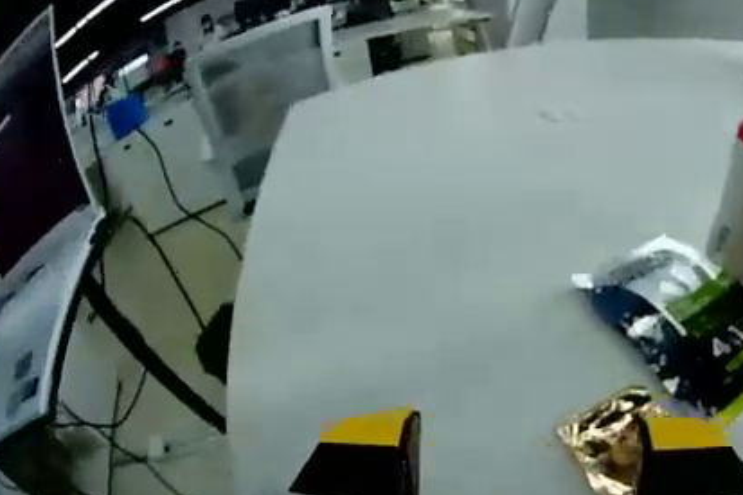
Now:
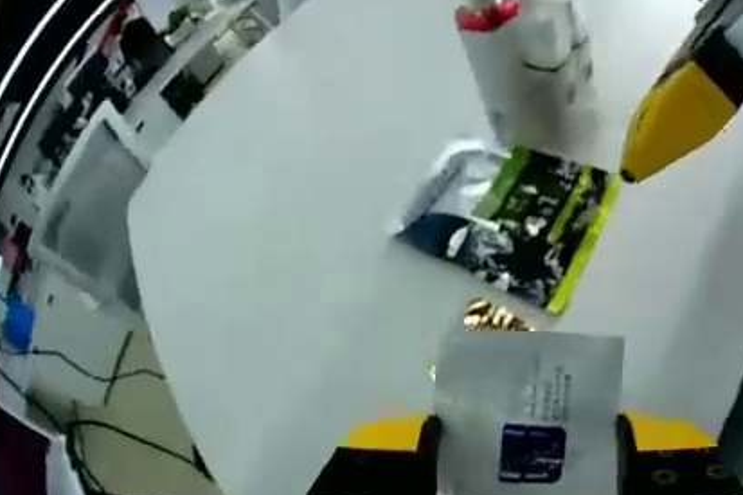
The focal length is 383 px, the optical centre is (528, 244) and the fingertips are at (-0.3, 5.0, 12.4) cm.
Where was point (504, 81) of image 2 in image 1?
out of view
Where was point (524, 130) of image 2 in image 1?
[741, 259]
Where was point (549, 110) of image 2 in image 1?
out of view
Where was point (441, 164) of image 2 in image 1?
[647, 252]
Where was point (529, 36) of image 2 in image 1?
out of view
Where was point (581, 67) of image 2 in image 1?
out of view
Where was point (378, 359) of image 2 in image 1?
[502, 390]
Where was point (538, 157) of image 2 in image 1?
[740, 289]
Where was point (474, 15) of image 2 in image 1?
out of view
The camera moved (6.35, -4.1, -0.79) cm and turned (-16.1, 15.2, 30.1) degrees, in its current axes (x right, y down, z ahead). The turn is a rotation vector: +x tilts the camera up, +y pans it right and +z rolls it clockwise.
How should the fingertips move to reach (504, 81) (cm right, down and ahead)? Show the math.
Same point in image 1: out of view, so can't triangulate
Depth by eye: about 25.6 cm
Right of the camera: about -1.7 cm
Down from the camera: about -11.7 cm
From the fingertips = (right, down, depth) - fingertips = (-1.7, -11.7, 25.6) - (-0.3, 5.0, 12.4) = (-1.4, -16.7, 13.2) cm
Between the fingers? no
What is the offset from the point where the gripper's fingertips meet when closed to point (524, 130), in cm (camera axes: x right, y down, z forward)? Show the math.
Same point in image 1: (741, 259)
Lens distortion: too large to triangulate
Depth by eye: about 29.4 cm
Right of the camera: about -0.3 cm
Down from the camera: about -9.1 cm
From the fingertips = (right, down, depth) - fingertips = (-0.3, -9.1, 29.4) - (-0.3, 5.0, 12.4) = (0.0, -14.1, 17.0) cm
Between the fingers? no
